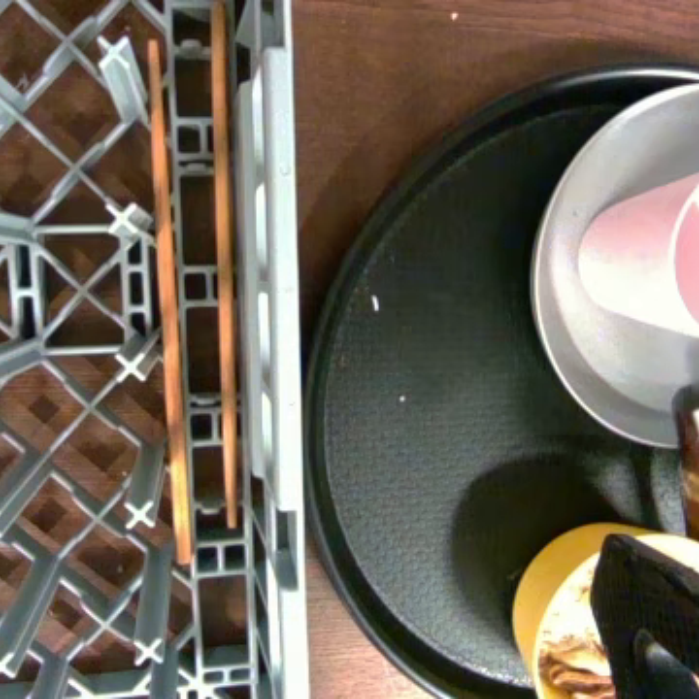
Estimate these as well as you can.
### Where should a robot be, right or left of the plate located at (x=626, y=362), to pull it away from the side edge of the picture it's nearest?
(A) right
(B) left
(B) left

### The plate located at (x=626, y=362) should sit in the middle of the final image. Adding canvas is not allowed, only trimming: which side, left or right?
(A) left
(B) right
(A) left

